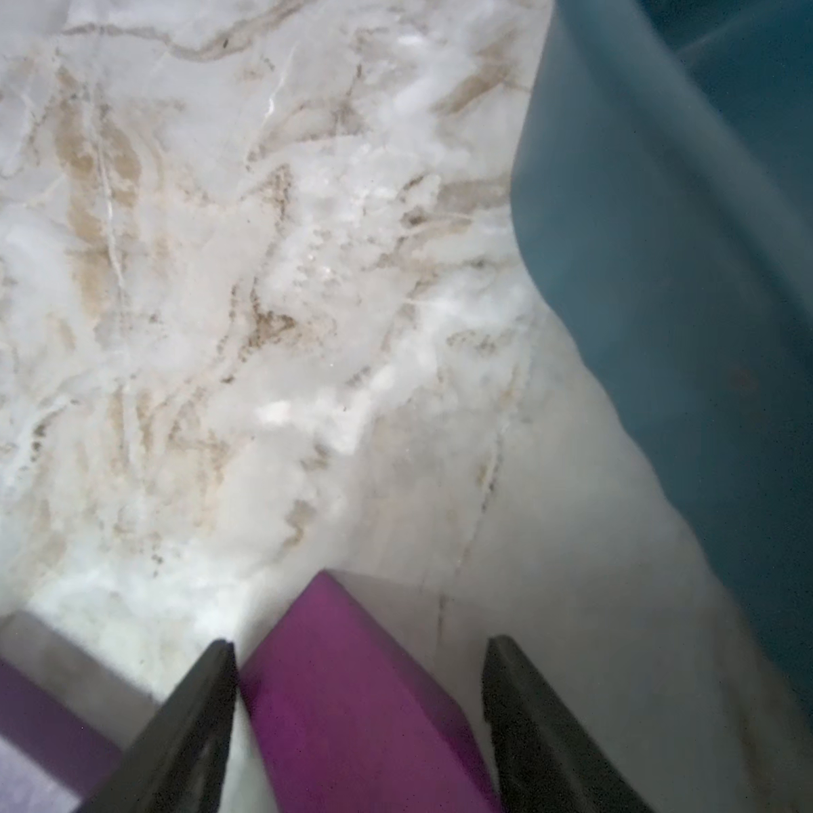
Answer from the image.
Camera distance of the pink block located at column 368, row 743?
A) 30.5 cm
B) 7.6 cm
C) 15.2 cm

B

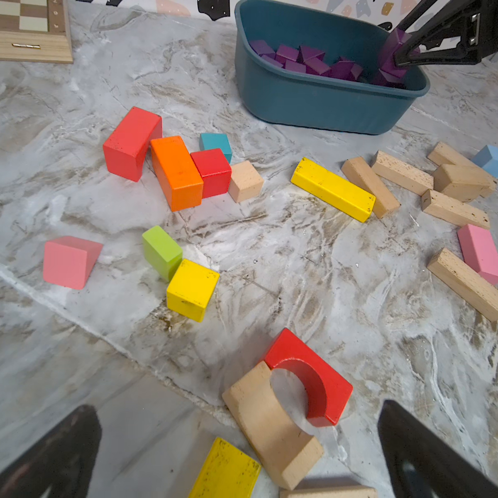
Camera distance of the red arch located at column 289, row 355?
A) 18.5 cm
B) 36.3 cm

A

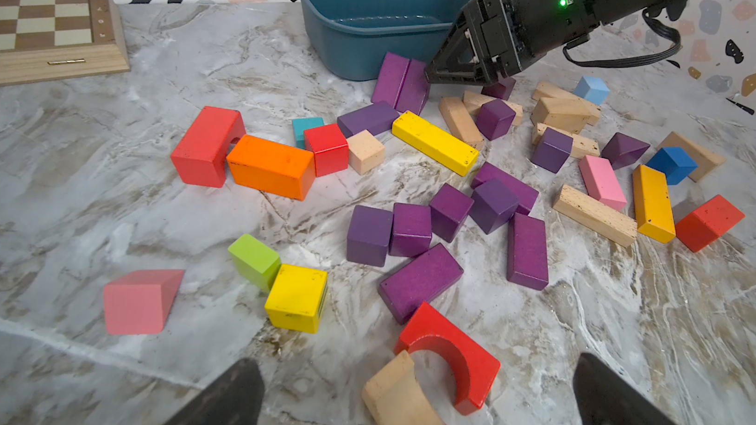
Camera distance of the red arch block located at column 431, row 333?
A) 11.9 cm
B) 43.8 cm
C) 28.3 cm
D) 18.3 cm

D

